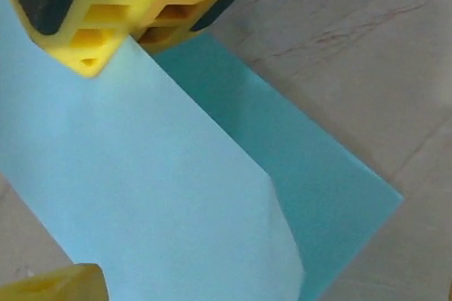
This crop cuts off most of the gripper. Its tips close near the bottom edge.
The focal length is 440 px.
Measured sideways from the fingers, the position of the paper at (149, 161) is 0.036 meters left.
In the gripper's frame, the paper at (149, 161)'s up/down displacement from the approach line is 0.008 meters up.
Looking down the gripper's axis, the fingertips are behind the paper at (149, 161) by 0.039 meters.
